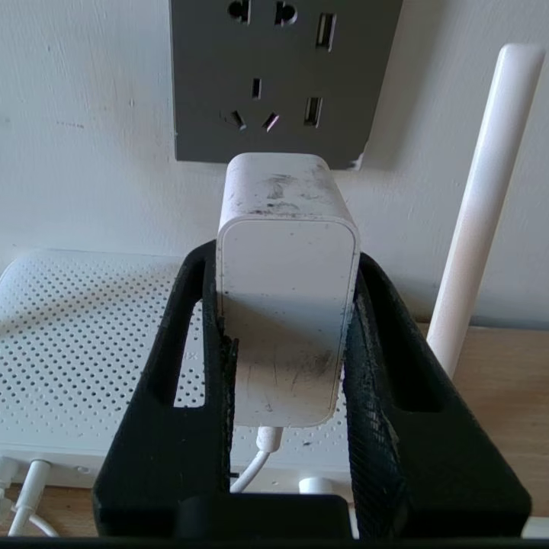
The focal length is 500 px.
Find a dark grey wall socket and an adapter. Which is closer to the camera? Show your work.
Dark grey wall socket: pixel (283, 75), depth: about 20.7 cm
Adapter: pixel (287, 305), depth: about 10.7 cm
Compare the depths: 10.7 < 20.7
Closer to the camera: adapter
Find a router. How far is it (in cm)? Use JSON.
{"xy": [53, 357], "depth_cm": 24.4}
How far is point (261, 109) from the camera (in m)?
0.216
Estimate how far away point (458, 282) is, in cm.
19.1
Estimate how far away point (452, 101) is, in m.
0.219
